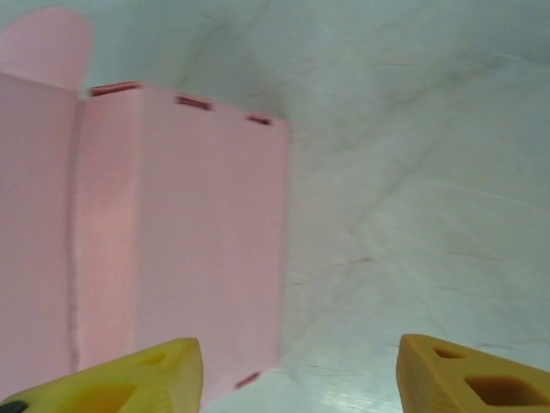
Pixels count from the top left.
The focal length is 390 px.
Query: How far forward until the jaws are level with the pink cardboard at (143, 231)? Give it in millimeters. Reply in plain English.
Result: Ignoring sideways offset, the pink cardboard at (143, 231) is ahead of the fingertips along the gripper's pointing direction by 71 mm.
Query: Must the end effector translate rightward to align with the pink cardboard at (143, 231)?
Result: No
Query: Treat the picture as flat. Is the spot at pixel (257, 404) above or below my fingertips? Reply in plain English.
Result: In the picture, the spot at pixel (257, 404) is below the fingertips.
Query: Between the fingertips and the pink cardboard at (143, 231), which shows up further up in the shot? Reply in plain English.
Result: The pink cardboard at (143, 231) is further up in the shot.
